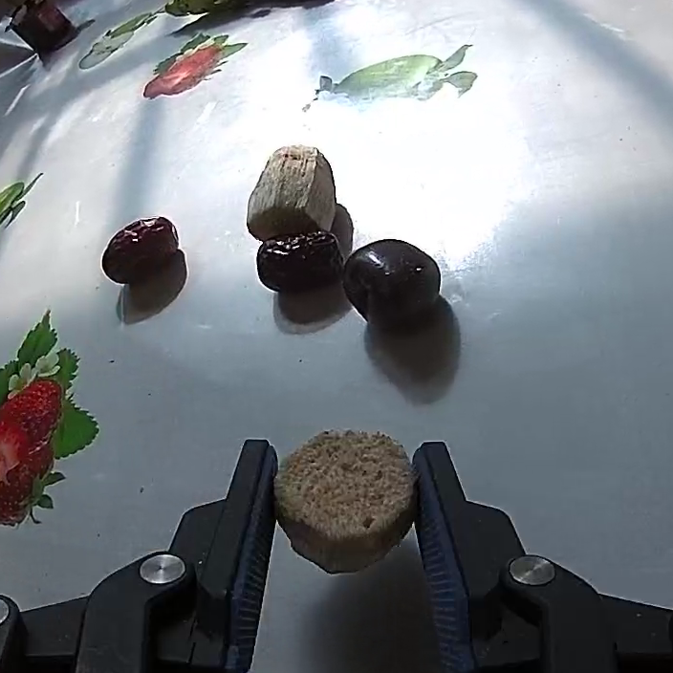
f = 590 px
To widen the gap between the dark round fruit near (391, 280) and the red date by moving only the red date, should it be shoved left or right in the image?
left
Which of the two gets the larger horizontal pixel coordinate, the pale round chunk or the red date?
the pale round chunk
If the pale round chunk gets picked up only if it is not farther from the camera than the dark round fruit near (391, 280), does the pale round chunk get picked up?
yes
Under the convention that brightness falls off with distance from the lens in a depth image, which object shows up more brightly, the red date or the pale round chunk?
the pale round chunk
